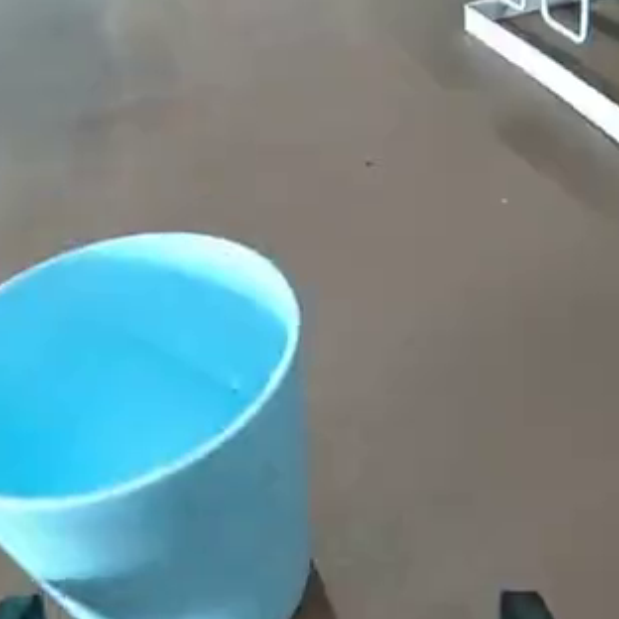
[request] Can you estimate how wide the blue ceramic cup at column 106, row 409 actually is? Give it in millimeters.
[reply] Roughly 97 mm.
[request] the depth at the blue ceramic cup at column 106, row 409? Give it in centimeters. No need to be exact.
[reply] Roughly 19 cm from the viewpoint.
